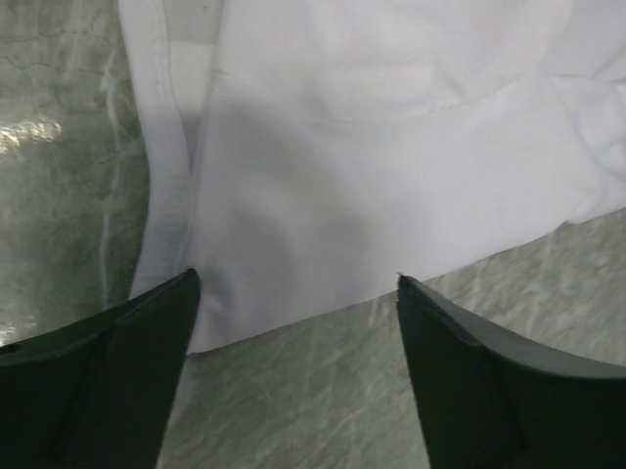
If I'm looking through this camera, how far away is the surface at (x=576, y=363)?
I'd estimate 66 millimetres.

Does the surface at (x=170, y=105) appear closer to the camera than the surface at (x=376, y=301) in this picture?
Yes

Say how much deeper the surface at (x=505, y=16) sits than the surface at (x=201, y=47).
Depth difference is 78 millimetres.

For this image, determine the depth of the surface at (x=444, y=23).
The depth is 197 millimetres.

